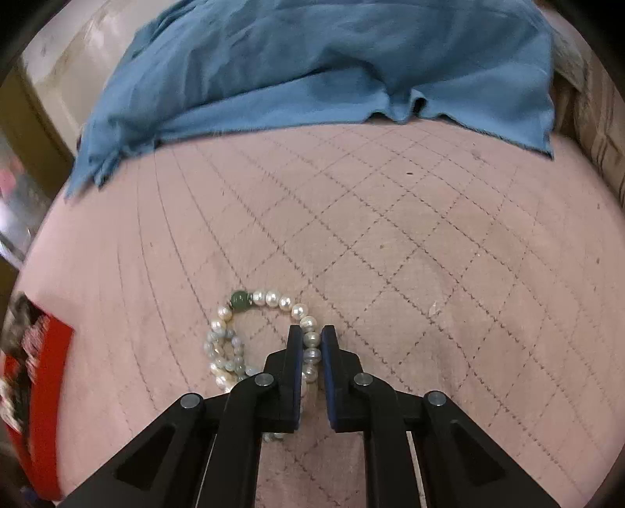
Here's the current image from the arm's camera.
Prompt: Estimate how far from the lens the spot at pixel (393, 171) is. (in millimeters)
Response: 178

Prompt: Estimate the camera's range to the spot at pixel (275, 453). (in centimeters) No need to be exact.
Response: 9

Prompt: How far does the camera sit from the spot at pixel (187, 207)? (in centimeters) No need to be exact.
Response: 20

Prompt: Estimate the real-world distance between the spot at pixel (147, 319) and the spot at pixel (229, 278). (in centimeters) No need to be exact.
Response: 8

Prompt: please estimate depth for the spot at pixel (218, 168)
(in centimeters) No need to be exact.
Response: 23

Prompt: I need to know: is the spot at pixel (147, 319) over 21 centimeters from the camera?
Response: No

